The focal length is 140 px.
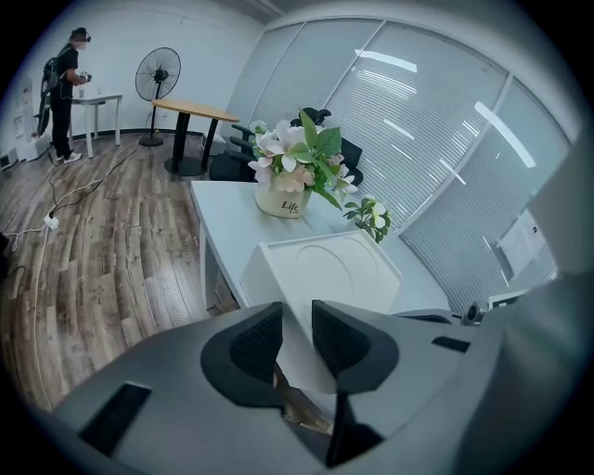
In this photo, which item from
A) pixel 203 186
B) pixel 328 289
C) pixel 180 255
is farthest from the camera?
pixel 180 255

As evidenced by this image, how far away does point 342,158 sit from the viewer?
0.271 meters

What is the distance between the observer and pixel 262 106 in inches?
58.48

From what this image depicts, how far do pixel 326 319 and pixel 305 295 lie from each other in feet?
0.140

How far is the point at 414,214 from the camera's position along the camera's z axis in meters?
0.754

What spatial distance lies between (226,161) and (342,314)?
1374 millimetres

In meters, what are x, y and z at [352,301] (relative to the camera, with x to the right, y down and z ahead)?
(0.065, 0.076, 0.146)

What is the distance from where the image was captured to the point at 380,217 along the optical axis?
0.977ft

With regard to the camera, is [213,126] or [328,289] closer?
[328,289]

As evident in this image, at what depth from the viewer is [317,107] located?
102.6cm

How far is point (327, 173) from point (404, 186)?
910mm

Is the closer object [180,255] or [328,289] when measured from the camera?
[328,289]

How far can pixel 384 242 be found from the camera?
586 millimetres

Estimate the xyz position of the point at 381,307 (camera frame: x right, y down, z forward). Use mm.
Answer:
(117, 99, 161)

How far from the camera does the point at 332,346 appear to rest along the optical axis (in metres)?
0.072

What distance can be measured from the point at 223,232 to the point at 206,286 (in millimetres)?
478

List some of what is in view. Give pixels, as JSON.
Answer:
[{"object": "distant person", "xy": [60, 83]}]

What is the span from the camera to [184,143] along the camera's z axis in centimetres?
143.1
